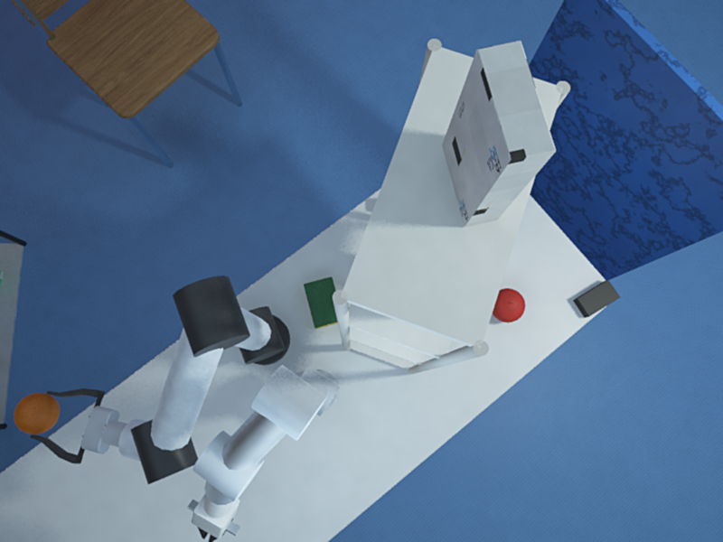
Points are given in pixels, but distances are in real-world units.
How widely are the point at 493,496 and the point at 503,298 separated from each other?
3.658 ft

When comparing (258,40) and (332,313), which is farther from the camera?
(258,40)

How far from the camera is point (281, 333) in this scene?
50.25 inches

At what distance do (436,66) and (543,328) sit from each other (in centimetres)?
83.3

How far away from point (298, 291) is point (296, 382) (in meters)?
0.575

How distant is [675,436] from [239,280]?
68.69 inches

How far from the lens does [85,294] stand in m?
2.196

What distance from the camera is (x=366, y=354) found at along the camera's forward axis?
130.2cm

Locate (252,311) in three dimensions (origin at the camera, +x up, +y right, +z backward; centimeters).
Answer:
(-8.2, -22.2, -116.5)

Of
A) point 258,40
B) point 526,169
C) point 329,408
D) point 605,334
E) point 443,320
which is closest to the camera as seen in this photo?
point 526,169

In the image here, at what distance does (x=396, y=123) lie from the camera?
7.749 ft

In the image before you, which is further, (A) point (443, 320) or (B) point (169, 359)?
(B) point (169, 359)

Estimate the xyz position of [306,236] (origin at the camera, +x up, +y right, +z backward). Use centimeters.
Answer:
(13.8, -21.6, -225.8)

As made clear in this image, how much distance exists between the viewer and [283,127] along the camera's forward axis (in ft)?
7.710

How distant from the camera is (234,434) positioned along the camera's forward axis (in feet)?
2.670

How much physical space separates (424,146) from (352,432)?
31.89 inches

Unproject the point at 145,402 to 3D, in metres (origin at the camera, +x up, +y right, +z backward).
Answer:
(-0.294, -0.484, -1.275)

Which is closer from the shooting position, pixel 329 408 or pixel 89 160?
pixel 329 408

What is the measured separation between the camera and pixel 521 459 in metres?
2.097

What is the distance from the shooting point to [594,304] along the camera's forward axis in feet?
4.289

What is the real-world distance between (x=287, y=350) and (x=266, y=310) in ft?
0.501

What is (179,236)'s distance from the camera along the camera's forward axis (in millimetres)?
2250

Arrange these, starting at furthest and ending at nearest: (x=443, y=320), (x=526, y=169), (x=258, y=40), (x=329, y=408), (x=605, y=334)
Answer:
(x=258, y=40) > (x=605, y=334) > (x=329, y=408) > (x=443, y=320) > (x=526, y=169)
